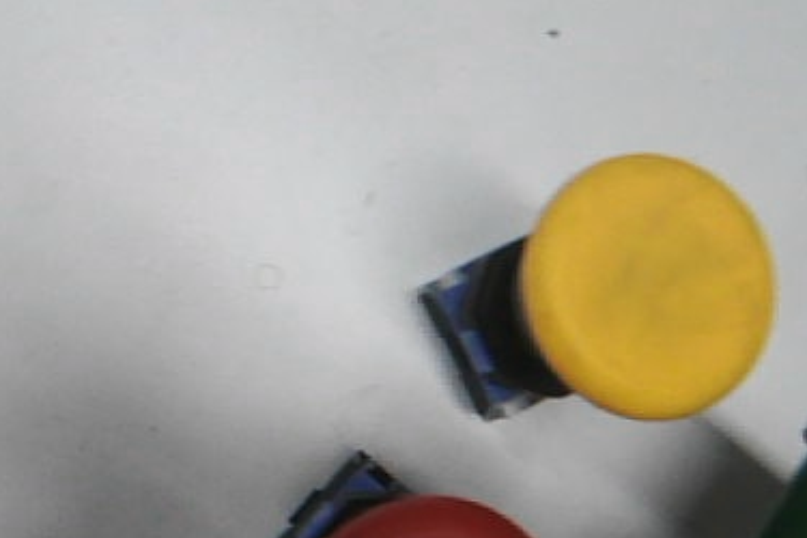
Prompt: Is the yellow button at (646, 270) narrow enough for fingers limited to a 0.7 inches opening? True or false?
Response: false

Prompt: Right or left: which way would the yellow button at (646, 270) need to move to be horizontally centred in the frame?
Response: left

